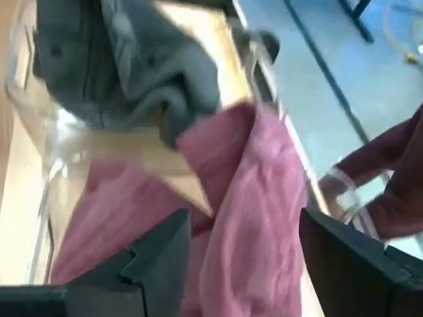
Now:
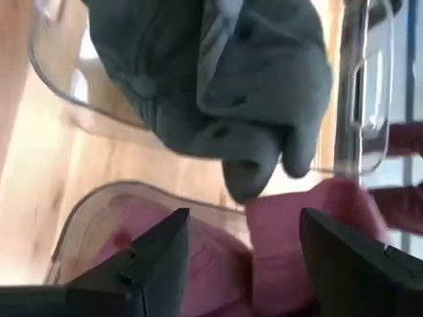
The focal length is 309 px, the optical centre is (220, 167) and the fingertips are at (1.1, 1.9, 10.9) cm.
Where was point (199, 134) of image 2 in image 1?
[132, 113]
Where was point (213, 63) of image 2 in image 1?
[128, 66]
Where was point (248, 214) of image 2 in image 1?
[180, 147]
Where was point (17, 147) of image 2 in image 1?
[9, 201]
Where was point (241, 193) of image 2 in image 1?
[174, 138]
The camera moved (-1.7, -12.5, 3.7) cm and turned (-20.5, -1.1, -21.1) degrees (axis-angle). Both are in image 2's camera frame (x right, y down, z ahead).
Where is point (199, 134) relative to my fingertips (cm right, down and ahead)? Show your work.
Match in image 1: (132, 113)
Lens distortion: small
Corrected for the turn = (132, 113) rotated by (20.5, 1.1, 21.1) degrees = (176, -45)
Disparity in y = -45 - 134 = -179 px
Pixels from centre = -45 - 167 = -212 px
Depth = (focal length · move down - pixels from centre · move ahead) / disparity = (309 · (-12.5) - (-212) · 3.7) / (-179) = (-3862.5 - (-784.4)) / (-179) = -3078.1 / (-179) = 17.2 cm
Right of the camera = (x - centre x) · depth / focal length = (199 - 220) · 17.2 / 309 = -1.2 cm
Down from the camera = (y - centre y) · depth / focal length = (134 - 167) · 17.2 / 309 = -1.8 cm
From the fingertips = (right, down, depth) - fingertips = (-1.2, -1.8, 17.2) - (1.1, 1.9, 10.9) = (-2.3, -3.7, 6.3) cm
Between the fingers? no
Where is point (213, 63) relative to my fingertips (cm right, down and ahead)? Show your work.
Match in image 1: (128, 66)
Lens distortion: small
Corrected for the turn = (128, 66) rotated by (20.5, 1.1, 21.1) degrees = (189, -111)
Disparity in y = -111 - 63 = -174 px
Pixels from centre = -111 - 167 = -278 px
Depth = (focal length · move down - pixels from centre · move ahead) / disparity = (309 · (-12.5) - (-278) · 3.7) / (-174) = (-3862.5 - (-1028.6)) / (-174) = -2833.9 / (-174) = 16.3 cm
Right of the camera = (x - centre x) · depth / focal length = (213 - 220) · 16.3 / 309 = -0.4 cm
Down from the camera = (y - centre y) · depth / focal length = (63 - 167) · 16.3 / 309 = -5.5 cm
From the fingertips = (right, down, depth) - fingertips = (-0.4, -5.5, 16.3) - (1.1, 1.9, 10.9) = (-1.5, -7.4, 5.4) cm
Between the fingers? no
